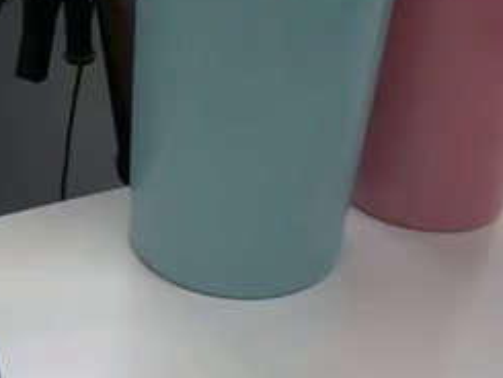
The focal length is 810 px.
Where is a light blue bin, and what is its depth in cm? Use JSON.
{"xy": [257, 60], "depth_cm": 41.2}
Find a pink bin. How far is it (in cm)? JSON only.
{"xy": [473, 27], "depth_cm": 51.7}
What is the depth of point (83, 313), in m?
0.454
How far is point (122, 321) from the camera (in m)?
0.452
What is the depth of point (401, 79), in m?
0.548
